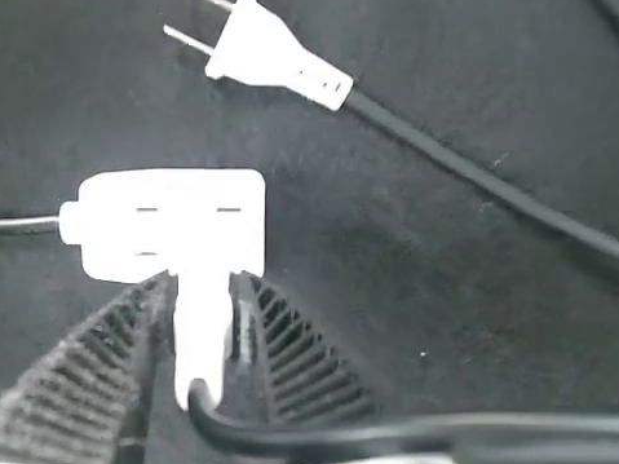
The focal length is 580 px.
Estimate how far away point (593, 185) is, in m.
0.17
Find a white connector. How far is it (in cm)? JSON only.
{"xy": [259, 52], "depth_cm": 15.5}
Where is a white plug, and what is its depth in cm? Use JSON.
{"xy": [191, 224], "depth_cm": 14.9}
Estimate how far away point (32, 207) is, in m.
0.17
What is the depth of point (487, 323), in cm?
17.1
